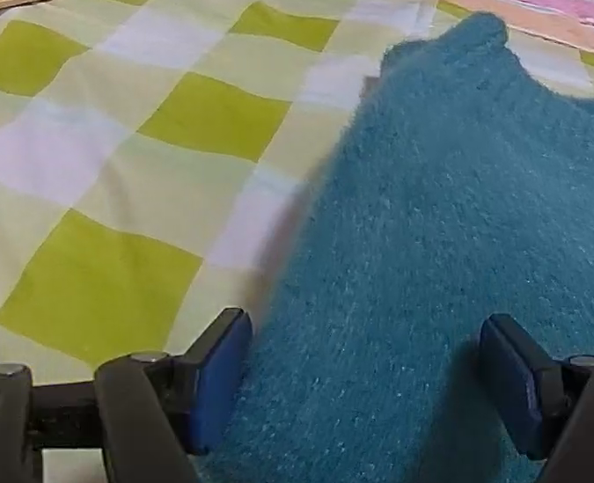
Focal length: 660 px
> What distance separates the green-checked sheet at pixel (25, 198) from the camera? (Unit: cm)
23.5 cm, roughly.
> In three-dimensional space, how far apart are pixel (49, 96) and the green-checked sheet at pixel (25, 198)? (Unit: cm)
Close to 6.9 cm.
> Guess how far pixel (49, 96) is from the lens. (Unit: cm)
The camera is 28.1 cm from pixel (49, 96).
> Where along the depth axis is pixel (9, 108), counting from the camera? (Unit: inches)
About 10.7 in.
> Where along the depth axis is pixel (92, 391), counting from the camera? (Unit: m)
I'd estimate 0.099 m.
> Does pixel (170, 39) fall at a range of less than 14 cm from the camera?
nope
